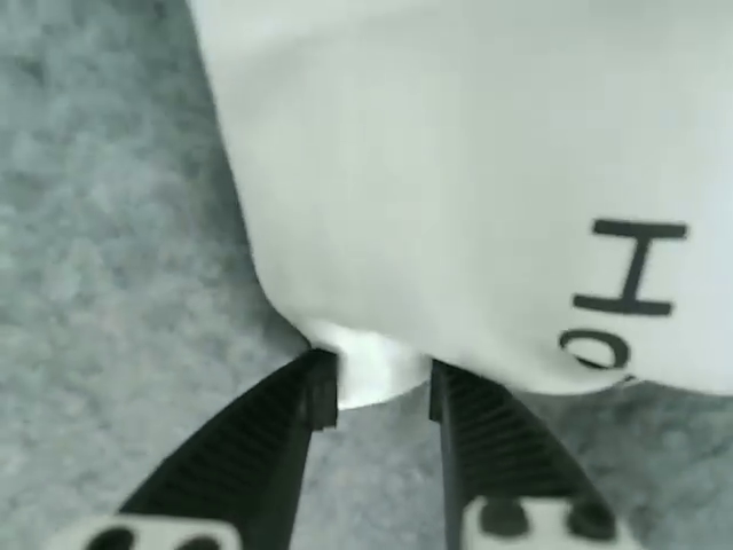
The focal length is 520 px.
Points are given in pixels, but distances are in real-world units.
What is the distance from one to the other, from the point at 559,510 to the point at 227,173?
2.94 inches

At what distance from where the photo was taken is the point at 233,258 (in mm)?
99

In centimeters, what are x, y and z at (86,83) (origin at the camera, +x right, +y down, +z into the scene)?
(-4.2, -2.9, 7.9)

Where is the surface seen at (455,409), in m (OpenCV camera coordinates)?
(0.018, 0.026, 0.103)

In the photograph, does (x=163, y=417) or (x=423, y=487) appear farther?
(x=423, y=487)

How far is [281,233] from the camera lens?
0.10 meters

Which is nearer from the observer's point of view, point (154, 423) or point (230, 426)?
point (230, 426)

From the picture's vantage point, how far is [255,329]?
110 millimetres

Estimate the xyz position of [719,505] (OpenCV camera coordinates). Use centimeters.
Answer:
(11.9, 7.7, 17.3)

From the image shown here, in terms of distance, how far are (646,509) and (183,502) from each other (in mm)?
154

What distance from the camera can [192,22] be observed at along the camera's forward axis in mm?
75

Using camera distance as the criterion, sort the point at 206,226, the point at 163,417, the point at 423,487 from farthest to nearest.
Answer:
the point at 423,487 > the point at 163,417 > the point at 206,226

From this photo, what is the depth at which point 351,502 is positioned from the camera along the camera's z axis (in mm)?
152

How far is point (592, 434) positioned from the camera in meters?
0.14

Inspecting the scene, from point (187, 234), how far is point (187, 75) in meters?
0.03

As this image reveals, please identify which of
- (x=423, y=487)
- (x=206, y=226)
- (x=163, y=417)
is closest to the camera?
(x=206, y=226)

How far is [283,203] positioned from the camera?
0.09 meters

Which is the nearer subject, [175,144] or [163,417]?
[175,144]

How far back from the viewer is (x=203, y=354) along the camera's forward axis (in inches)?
4.45

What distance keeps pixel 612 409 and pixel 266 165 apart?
0.11 metres

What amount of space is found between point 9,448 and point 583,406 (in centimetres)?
14.5

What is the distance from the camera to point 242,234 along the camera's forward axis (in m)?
0.10

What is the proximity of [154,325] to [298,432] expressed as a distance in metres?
0.04
